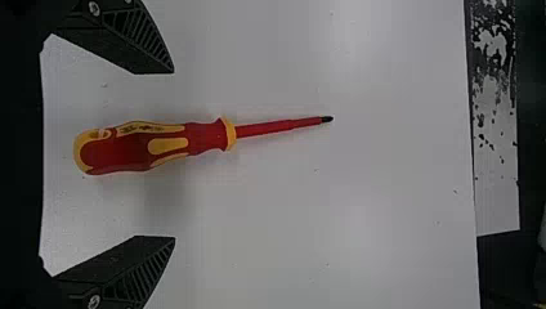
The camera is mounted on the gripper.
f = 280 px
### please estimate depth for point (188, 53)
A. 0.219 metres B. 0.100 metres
A

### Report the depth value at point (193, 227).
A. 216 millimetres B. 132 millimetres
A

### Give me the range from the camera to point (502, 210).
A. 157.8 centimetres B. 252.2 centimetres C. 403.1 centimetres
A

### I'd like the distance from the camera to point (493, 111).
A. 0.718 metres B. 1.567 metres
B

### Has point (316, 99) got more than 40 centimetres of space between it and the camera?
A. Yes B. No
B

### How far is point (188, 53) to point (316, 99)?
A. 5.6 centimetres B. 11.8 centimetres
B

